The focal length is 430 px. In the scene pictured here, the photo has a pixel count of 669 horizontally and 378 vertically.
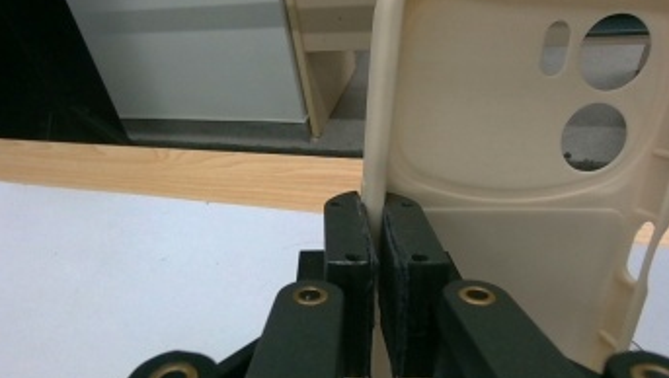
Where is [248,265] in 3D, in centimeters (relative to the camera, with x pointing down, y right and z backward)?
(5.0, -5.6, -27.3)

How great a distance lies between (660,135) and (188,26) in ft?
4.832

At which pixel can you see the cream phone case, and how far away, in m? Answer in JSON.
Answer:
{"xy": [545, 164], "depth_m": 0.130}

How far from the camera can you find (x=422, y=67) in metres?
0.118

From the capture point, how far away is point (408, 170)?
12.6 centimetres

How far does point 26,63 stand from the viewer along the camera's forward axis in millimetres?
1254

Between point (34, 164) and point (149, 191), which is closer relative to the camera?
point (149, 191)

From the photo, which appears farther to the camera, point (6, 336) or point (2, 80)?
point (2, 80)

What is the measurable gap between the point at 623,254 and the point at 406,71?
0.096m

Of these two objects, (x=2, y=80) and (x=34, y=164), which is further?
(x=2, y=80)

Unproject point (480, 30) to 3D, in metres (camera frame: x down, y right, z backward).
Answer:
(-0.042, 0.039, -0.114)

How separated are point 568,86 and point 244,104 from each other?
1482mm

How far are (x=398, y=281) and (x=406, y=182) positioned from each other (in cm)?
5.4

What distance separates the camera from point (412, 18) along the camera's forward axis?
109 mm

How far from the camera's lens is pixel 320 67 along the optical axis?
1.517 metres

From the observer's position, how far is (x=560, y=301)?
5.80 inches

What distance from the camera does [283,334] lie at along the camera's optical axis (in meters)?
0.061

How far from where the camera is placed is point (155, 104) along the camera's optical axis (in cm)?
162.5
